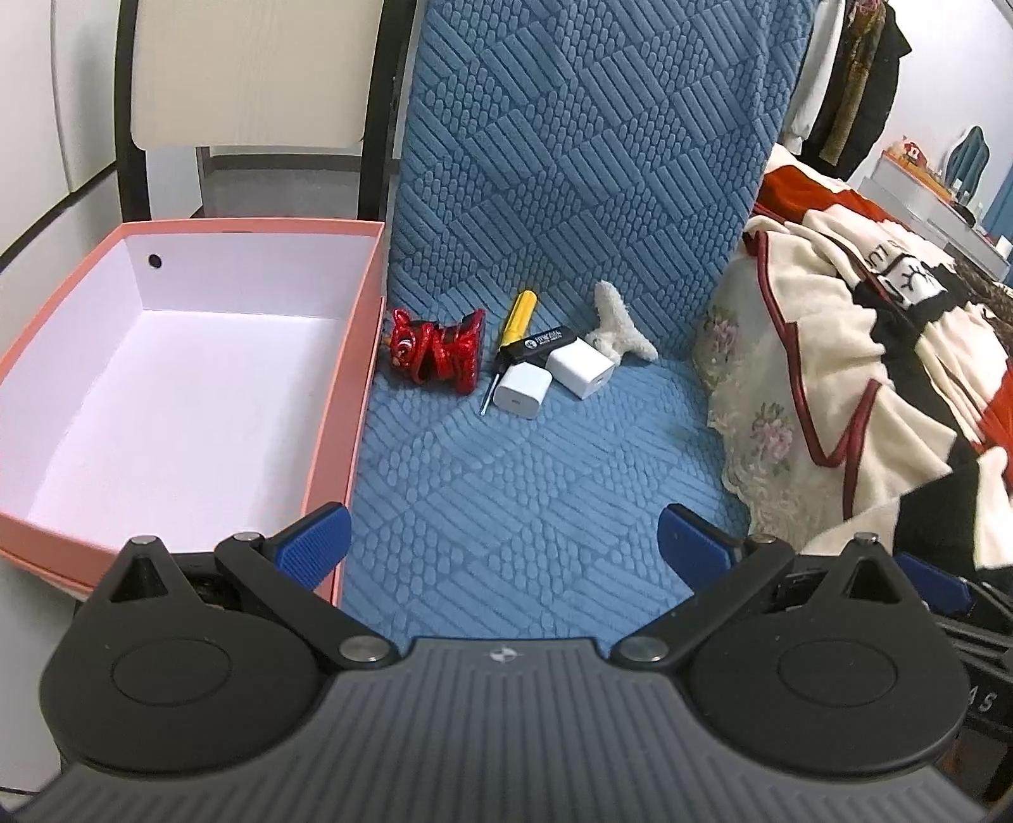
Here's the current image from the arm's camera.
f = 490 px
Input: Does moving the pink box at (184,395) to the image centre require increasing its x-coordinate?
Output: Yes
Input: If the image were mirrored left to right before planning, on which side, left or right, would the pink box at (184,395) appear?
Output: Right
